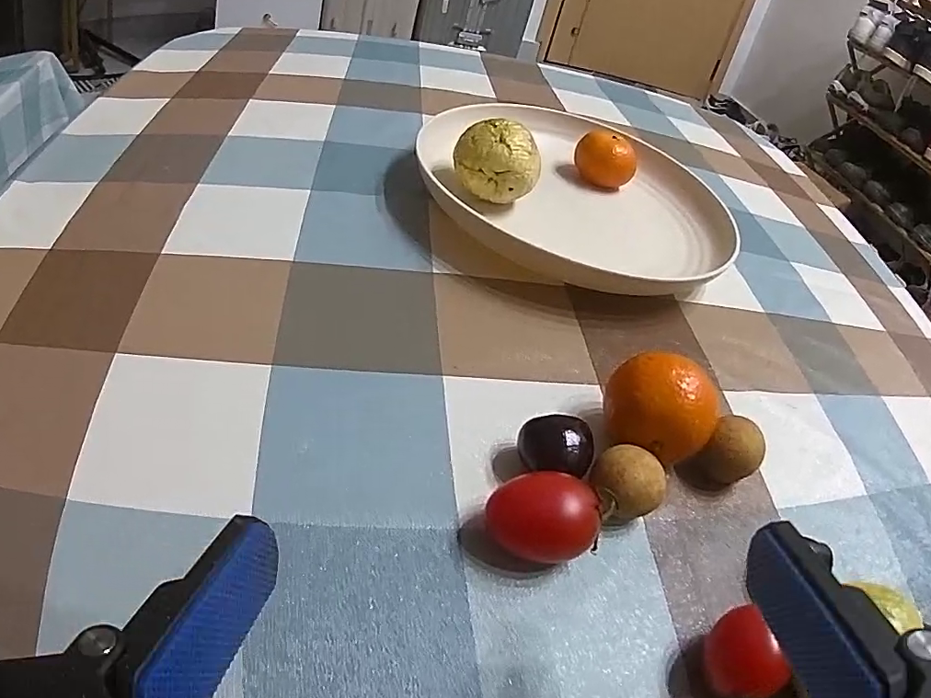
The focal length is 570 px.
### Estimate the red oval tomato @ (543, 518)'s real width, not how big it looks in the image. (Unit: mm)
Roughly 40 millimetres.

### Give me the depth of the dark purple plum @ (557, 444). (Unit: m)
Depth: 0.212 metres.

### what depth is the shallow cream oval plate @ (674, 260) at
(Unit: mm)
Depth: 367 millimetres.

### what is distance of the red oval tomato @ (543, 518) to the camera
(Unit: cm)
Roughly 18.2 centimetres.

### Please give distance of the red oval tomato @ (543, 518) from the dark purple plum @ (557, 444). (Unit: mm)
My estimate is 36 millimetres.

